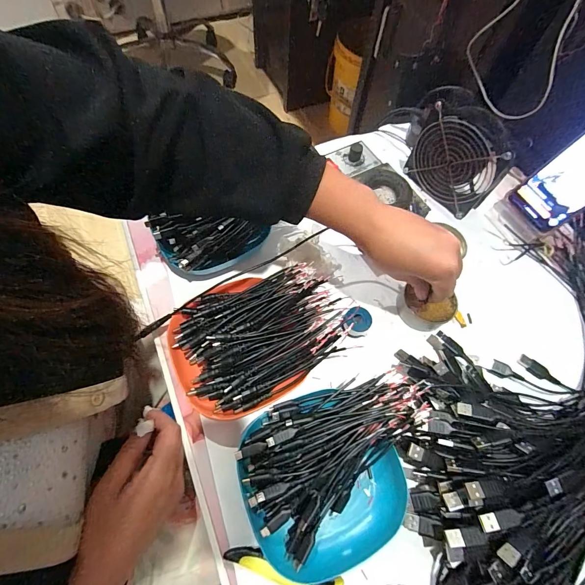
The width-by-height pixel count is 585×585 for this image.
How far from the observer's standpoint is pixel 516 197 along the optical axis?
0.460 meters

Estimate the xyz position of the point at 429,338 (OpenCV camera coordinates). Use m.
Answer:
(0.164, 0.056, 0.393)

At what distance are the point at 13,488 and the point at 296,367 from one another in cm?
22.6

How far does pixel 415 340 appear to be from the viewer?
393 mm

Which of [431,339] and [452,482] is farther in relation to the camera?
[431,339]

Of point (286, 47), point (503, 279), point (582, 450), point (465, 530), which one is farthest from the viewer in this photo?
point (286, 47)

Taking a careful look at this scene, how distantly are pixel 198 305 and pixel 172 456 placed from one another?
0.149m

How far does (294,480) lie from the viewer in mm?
291

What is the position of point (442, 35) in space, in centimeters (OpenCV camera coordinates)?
(25.2, -43.1, 54.9)

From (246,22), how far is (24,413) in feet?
6.323

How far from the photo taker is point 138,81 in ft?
0.794

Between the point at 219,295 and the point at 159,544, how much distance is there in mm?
247

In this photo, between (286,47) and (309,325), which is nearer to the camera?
(309,325)

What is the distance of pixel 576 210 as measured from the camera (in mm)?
413

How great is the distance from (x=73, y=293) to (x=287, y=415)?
0.224 meters

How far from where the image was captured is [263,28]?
4.228 ft

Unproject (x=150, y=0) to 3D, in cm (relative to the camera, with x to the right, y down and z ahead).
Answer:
(-50.7, -104.7, 117.7)

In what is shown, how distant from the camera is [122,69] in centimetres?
23.6

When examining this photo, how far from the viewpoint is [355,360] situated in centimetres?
37.5

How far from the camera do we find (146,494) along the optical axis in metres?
0.270

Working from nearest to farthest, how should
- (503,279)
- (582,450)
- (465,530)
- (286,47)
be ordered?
1. (465,530)
2. (582,450)
3. (503,279)
4. (286,47)

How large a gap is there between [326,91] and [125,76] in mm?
1200

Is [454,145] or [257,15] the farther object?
[257,15]
